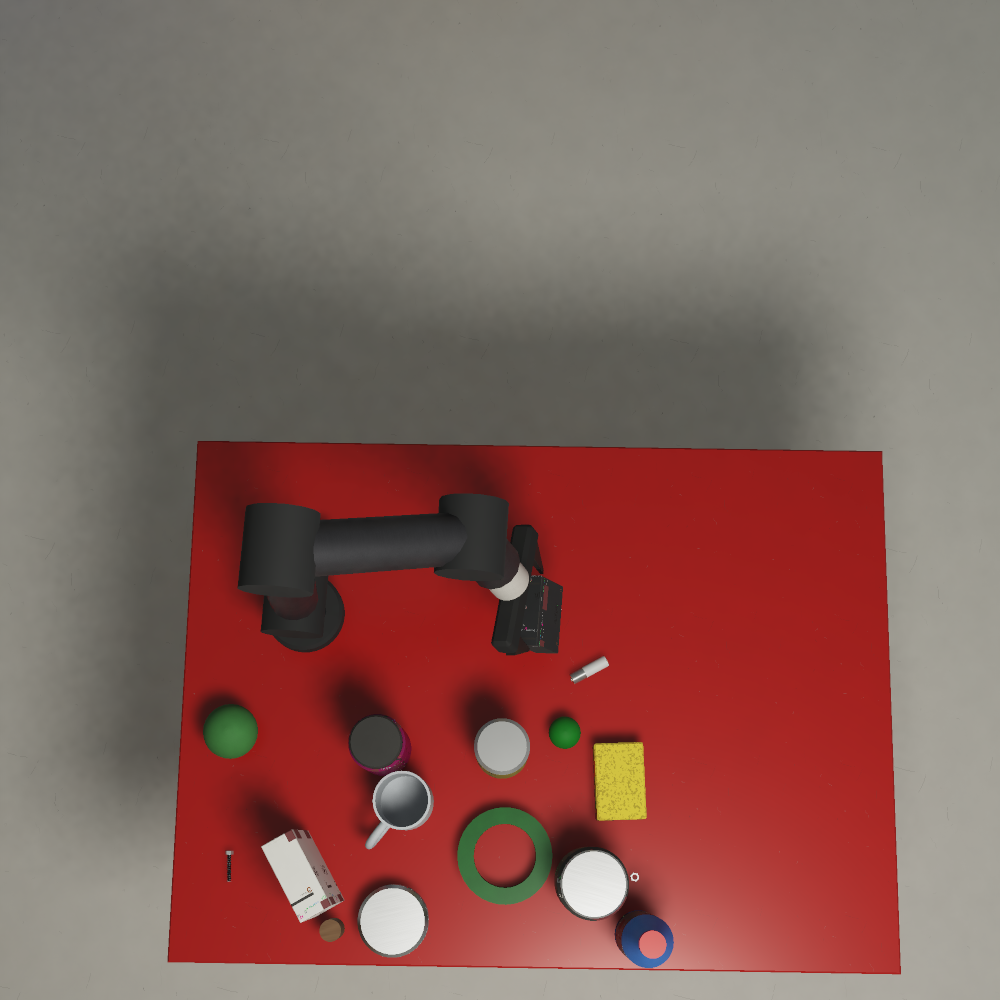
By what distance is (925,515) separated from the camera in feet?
9.243

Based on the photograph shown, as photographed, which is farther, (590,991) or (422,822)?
(590,991)

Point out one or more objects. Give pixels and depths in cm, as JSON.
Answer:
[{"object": "mug", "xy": [400, 804], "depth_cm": 196.3}, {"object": "can", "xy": [393, 920], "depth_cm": 190.4}]

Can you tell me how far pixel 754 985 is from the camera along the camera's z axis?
2649 millimetres

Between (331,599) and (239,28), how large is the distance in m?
1.478

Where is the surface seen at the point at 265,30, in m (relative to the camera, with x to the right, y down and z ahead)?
(-0.445, -0.892, 3.016)

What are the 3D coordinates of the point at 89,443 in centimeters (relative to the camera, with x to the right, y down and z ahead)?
(-73.6, -10.1, 284.6)

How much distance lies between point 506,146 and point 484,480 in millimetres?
1112

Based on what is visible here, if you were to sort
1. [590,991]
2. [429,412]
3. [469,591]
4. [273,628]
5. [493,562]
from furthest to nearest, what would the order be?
[429,412] → [590,991] → [469,591] → [273,628] → [493,562]

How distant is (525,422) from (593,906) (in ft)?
3.938

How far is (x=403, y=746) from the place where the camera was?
1849 millimetres

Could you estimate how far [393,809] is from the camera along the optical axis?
1962 mm

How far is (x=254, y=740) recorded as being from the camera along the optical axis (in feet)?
6.381

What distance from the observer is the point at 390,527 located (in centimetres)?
161.2

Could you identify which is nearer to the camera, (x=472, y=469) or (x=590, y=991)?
(x=472, y=469)

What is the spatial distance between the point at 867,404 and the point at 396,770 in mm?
1318

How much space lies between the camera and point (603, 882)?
1824 millimetres

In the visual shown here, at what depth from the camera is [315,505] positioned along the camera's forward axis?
2.047 meters
